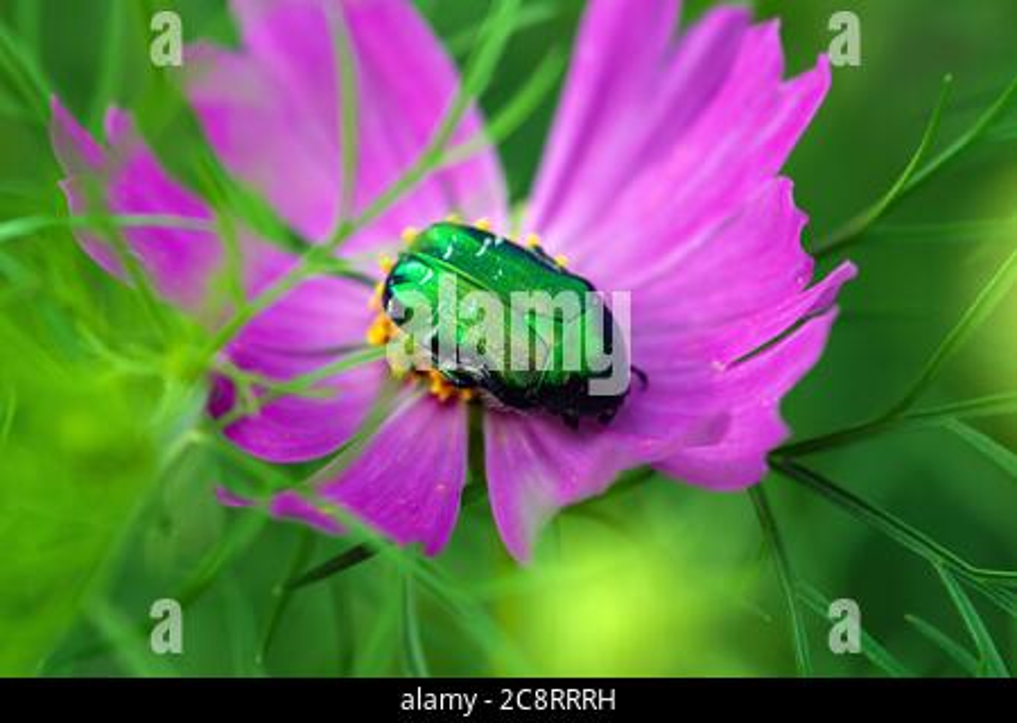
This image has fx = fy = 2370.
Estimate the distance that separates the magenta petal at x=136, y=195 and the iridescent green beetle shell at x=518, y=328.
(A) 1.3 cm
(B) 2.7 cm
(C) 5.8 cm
(B) 2.7 cm
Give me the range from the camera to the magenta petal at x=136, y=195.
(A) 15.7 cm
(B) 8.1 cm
(A) 15.7 cm
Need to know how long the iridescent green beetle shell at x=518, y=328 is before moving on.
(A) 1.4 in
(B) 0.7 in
(B) 0.7 in
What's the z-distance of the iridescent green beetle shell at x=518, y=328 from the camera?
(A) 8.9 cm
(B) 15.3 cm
(B) 15.3 cm
